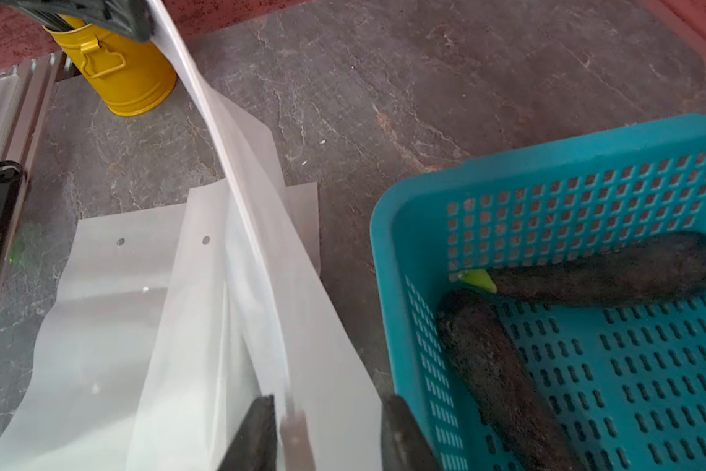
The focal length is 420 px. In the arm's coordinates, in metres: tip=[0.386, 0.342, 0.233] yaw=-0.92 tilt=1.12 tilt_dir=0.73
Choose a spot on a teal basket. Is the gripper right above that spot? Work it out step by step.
Teal basket: pixel (696, 393)
Spot straight below the gripper: (334, 428)
Gap right in the picture ≈ 0.196 m
Gap up in the picture ≈ 0.046 m
Picture right, in the arm's axes = (cos(yaw), sin(yaw)) = (cos(-0.92), sin(-0.92)) = (0.606, -0.796)
Picture up, in the arm's axes = (-sin(yaw), cos(yaw)) = (0.796, 0.606)
Move = gap right × picture right + gap up × picture up = 0.196 × (0.606, -0.796) + 0.046 × (0.796, 0.606) = (0.155, -0.128) m
Target = tip + move = (0.386, 0.342) + (0.155, -0.128) = (0.541, 0.214) m
Length of the move = √(0.155² + (-0.128)²) = 0.201 m
Lined up (within 0.02 m)? 0.201 ≥ 0.02, so no
